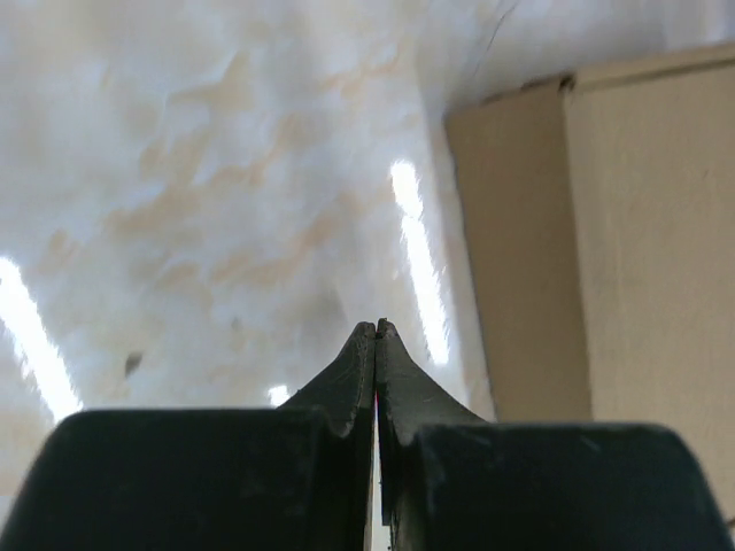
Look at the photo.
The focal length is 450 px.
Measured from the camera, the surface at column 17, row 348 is 5.5 inches away.
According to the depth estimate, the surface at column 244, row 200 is 6.0 inches from the camera.
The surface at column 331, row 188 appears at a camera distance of 6.3 inches.
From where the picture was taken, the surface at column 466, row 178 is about 6.5 inches away.
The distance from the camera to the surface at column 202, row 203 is 5.9 inches.
